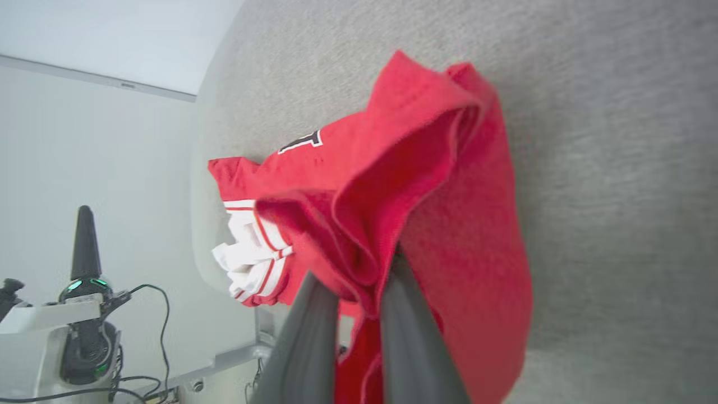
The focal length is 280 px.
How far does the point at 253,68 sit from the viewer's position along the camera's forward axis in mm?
370

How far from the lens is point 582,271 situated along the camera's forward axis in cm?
11.3

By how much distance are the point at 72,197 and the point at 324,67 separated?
2.937 feet

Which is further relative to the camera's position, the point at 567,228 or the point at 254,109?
the point at 254,109

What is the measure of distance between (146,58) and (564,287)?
3.752 ft

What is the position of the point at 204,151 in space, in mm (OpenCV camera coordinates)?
(-312, -96, 553)

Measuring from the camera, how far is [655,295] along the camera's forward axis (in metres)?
0.10

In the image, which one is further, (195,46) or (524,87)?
(195,46)

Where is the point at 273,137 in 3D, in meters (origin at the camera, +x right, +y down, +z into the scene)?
(-0.095, -0.070, 0.308)

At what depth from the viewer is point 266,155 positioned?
0.32 meters

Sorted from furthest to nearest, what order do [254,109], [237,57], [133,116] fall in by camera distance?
[133,116], [237,57], [254,109]

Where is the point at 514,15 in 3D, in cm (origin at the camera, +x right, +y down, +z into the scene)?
(7.5, -8.7, 12.6)

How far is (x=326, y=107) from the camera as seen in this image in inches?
9.15

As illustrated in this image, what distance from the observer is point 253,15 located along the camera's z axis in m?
0.39

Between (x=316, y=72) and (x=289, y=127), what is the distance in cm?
6.2

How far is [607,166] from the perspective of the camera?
10.5cm

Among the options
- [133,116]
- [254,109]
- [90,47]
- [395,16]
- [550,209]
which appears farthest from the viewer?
[133,116]

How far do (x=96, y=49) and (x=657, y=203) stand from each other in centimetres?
120.0

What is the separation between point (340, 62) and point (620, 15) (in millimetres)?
173

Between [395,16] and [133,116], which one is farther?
[133,116]

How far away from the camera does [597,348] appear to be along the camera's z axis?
0.368 ft

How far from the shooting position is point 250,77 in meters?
0.38
